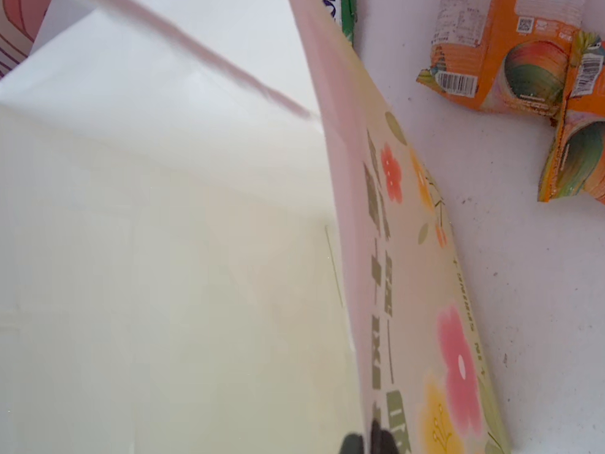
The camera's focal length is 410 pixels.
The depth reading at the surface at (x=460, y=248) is 335 millimetres.
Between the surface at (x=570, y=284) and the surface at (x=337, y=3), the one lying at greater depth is the surface at (x=337, y=3).
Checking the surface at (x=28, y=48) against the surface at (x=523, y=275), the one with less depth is the surface at (x=523, y=275).
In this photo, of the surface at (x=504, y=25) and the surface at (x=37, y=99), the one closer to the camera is the surface at (x=37, y=99).
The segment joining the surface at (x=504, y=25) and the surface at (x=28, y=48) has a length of 695 millimetres.
